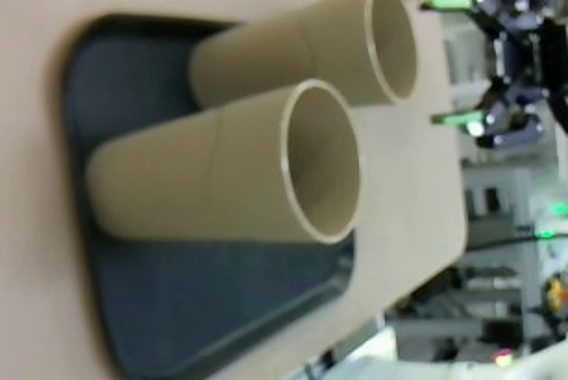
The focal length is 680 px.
To look directly at the black tray @ (184,304), should a person facing the camera head-on turn right or left? Answer: right
For the part of the black tray @ (184,304) to be deleted by the crop, which half of the frame should be trimmed off, right or left? Answer: left
